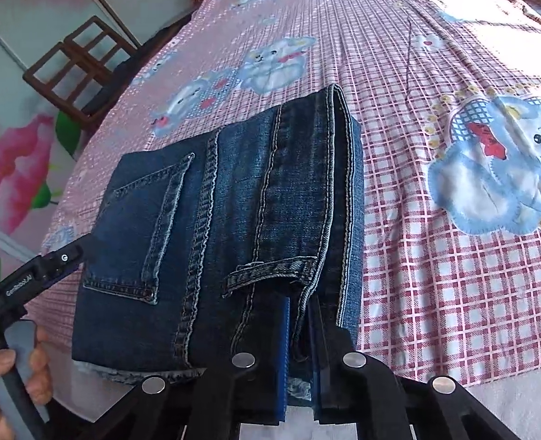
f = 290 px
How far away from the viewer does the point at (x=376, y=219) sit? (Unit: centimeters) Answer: I'd estimate 18.3 cm.
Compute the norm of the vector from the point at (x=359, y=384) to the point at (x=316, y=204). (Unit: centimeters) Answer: Somewhere around 10.7 cm.
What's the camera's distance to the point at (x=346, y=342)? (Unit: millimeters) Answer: Its depth is about 82 mm.
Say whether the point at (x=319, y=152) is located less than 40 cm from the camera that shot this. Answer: Yes
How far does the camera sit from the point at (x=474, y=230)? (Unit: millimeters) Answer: It's about 147 mm away.
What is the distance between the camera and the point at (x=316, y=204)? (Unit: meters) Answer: It's roughly 0.157 m from the lens.
